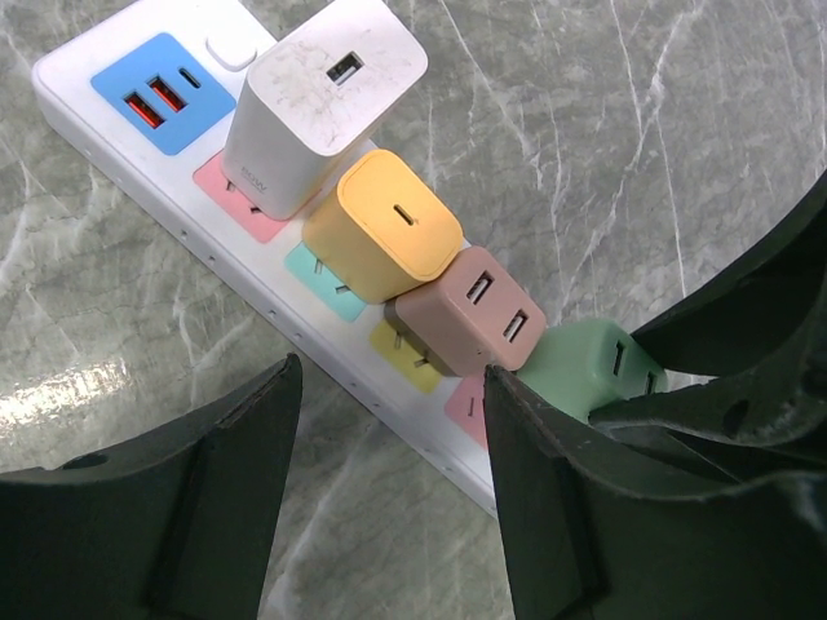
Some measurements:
Question: Which should a helper touch first if told to work through the objects from right to left in this photo, the white charger located at <319, 91> or the green USB charger plug? Return JSON.
Answer: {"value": "the green USB charger plug"}

Question: After a quarter turn to the left, which edge would the green USB charger plug be closer to, the bottom or top? Return JSON.
Answer: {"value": "top"}

Question: With y measured upward from the image's bottom edge, is the y of the green USB charger plug less than the y of the free pink socket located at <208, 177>? Return JSON.
Answer: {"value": "yes"}

Question: If a card slides sideways across the lens and the free pink socket is still visible after the yellow charger located at <383, 231> is hidden, which side did the card come from, right or left? Return JSON.
Answer: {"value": "right"}

Question: After mirroring the image left-to-right, would the yellow charger located at <383, 231> sit to the left or right of the free pink socket? Return JSON.
Answer: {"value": "left"}

